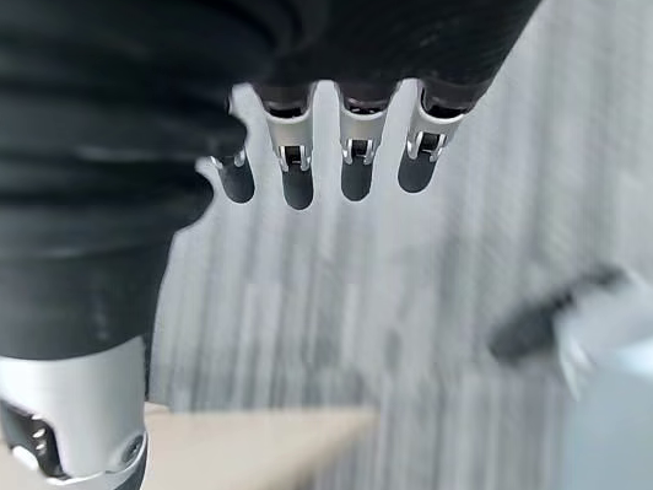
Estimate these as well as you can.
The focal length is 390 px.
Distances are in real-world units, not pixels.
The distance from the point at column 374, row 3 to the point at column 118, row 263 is 5.8 cm.
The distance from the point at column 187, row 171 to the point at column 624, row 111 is 69.6 cm.
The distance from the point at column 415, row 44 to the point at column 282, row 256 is 61.9 cm.
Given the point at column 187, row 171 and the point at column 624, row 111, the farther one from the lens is the point at column 624, row 111.
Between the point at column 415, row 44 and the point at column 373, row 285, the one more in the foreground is the point at column 415, row 44.
